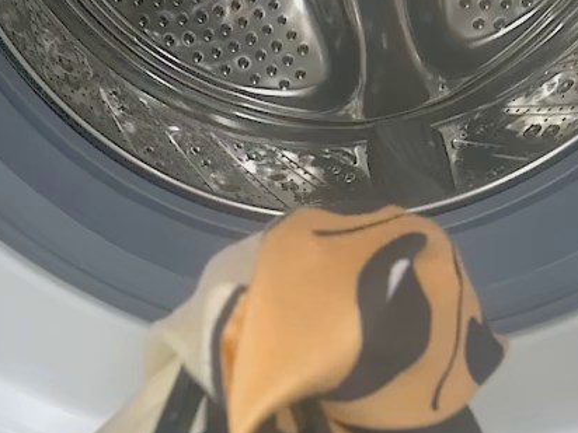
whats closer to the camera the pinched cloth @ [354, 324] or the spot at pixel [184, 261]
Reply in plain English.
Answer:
I'd say the pinched cloth @ [354, 324].
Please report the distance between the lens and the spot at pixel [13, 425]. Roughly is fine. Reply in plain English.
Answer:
It's roughly 287 mm from the lens.
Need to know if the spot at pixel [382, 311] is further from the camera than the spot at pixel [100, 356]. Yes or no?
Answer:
No.
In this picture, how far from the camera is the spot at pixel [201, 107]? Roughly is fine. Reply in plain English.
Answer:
I'd say 585 mm.
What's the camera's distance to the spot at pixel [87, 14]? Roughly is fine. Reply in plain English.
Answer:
It's about 552 mm away.
